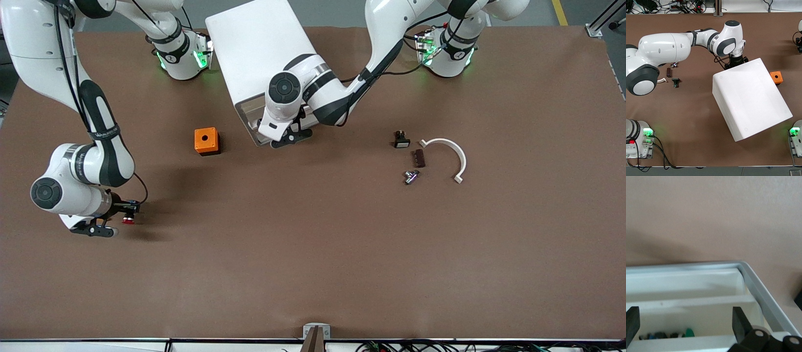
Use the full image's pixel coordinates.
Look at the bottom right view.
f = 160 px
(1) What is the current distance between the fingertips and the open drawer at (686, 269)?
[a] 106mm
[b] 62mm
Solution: [a] 106mm
